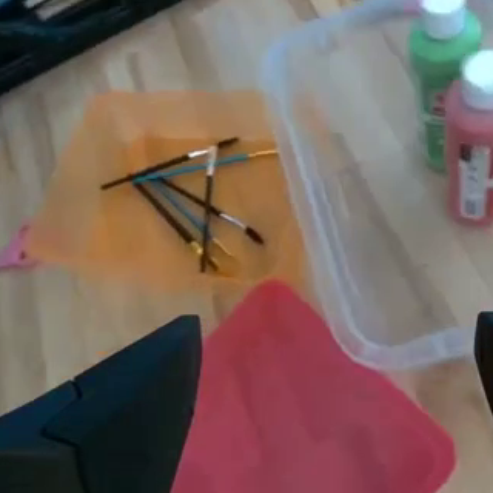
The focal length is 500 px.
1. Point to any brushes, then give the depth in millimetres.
(214, 210), 498 mm
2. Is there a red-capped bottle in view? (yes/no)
No.
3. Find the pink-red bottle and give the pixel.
(486, 134)
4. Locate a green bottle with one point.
(442, 51)
